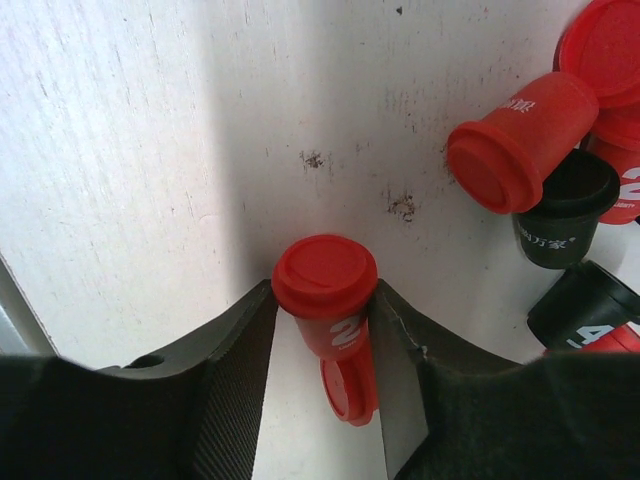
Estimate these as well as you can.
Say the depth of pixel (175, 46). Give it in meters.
approximately 0.108 meters
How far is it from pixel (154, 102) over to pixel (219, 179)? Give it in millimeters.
approximately 29 millimeters
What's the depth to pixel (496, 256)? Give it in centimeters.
approximately 17.7 centimeters
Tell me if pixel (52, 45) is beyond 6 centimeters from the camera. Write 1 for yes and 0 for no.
1
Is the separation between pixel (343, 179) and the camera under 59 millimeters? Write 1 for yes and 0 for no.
0
